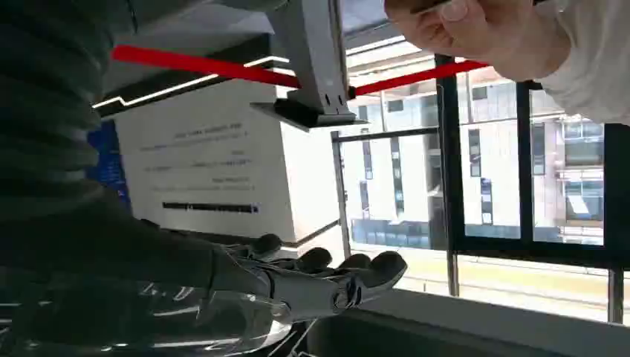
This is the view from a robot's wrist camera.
- Let me know the depth of the spot at pixel (180, 110). Report lengths in cm. Say it as you would aloud.
- Three hundred ninety-six centimetres.
- Let me know the depth of the spot at pixel (310, 178). Report lengths in cm. Say it as you would aloud.
- Three hundred thirty-eight centimetres.
- Let me know the depth of the spot at pixel (205, 213). Report lengths in cm. Say it as you would aloud.
- Three hundred eighty-five centimetres.
- Let me know the depth of the spot at pixel (317, 143). Report lengths in cm. Say it as you would aloud.
- Three hundred fifty-three centimetres.
- Let me know the depth of the spot at pixel (177, 209). Report lengths in cm. Say it as you would aloud.
- Four hundred seventeen centimetres.
- Let me know the depth of the spot at pixel (483, 218). Report lengths in cm. Say it as you would aloud.
- Three hundred eleven centimetres.
- Can you tell how far the spot at pixel (382, 39) is from the camera (cm)? Say it as you would aloud.
- Three hundred nineteen centimetres.
- Determine the distance from the spot at pixel (180, 110) to the spot at pixel (483, 218). Report lengths in cm. Say it as you would aloud.
- Three hundred sixty-two centimetres.
